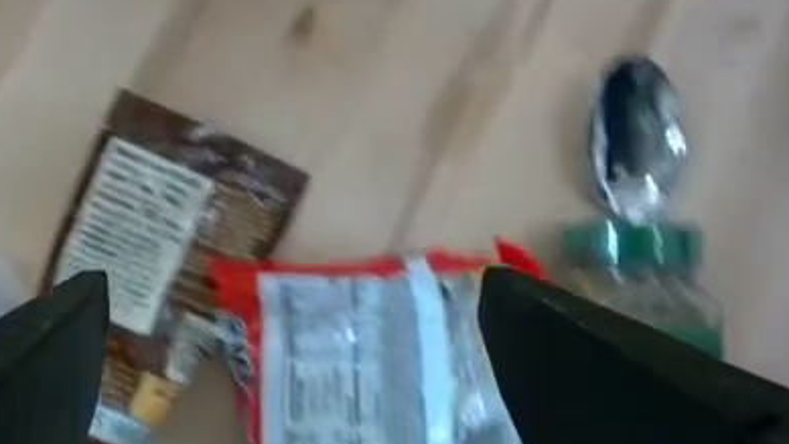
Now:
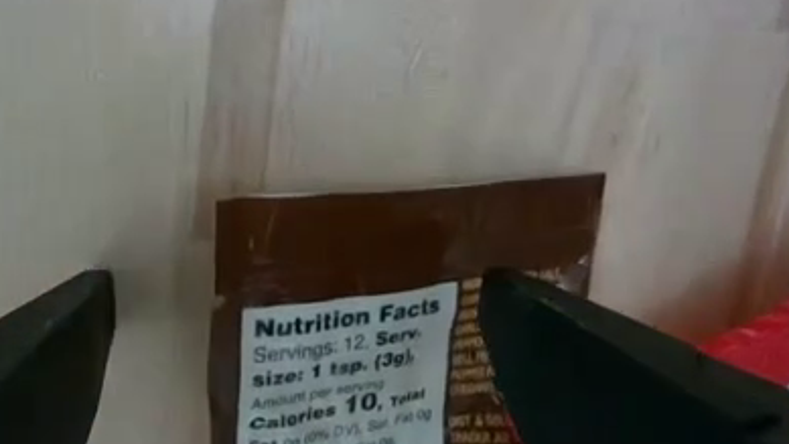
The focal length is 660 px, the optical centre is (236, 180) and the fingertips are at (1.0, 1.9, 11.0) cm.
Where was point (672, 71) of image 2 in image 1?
[357, 143]
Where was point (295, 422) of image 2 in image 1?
[116, 203]
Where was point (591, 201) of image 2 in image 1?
[302, 186]
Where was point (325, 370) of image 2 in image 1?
[137, 184]
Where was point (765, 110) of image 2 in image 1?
[404, 182]
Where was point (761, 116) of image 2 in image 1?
[401, 184]
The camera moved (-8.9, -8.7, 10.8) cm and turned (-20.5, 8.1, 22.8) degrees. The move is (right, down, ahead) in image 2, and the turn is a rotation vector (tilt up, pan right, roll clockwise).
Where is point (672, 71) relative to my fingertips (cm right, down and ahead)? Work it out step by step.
Match in image 1: (357, 143)
Lens distortion: small
Corrected for the turn = (357, 143) rotated by (20.5, -8.1, -22.8) degrees = (196, -132)
Parallax in x = 196 - 672 = -476 px
Pixels from centre = 196 - 236 = -40 px
Depth = (focal length × move right - pixels from centre × move ahead) / parallax = (660 × (-8.9) - (-40) × 10.8) / (-476) = (-5874 - (-432)) / (-476) = -5442 / (-476) = 11.4 cm
Right of the camera = (x - centre x) × depth / focal length = (672 - 236) × 11.4 / 660 = 7.5 cm
Down from the camera = (y - centre y) × depth / focal length = (71 - 180) × 11.4 / 660 = -1.9 cm
Offset = (right, down, depth) - fingertips = (7.5, -1.9, 11.4) - (1.0, 1.9, 11.0) = (6.5, -3.8, 0.4) cm
Between the fingers? no
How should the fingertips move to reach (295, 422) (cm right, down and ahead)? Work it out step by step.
Match in image 1: (116, 203)
Lens distortion: small
Corrected for the turn = (116, 203) rotated by (20.5, -8.1, -22.8) degrees = (-18, 31)
Parallax in y = 31 - 422 = -391 px
Pixels from centre = 31 - 180 = -149 px
Depth = (focal length × move down - pixels from centre × move ahead) / parallax = (660 × (-8.7) - (-149) × 10.8) / (-391) = (-5742 - (-1609.2)) / (-391) = -4132.8 / (-391) = 10.6 cm
Right of the camera = (x - centre x) × depth / focal length = (295 - 236) × 10.6 / 660 = 0.9 cm
Down from the camera = (y - centre y) × depth / focal length = (422 - 180) × 10.6 / 660 = 3.9 cm
Offset = (right, down, depth) - fingertips = (0.9, 3.9, 10.6) - (1.0, 1.9, 11.0) = (-0.1, 2.0, -0.4) cm
Between the fingers? maybe
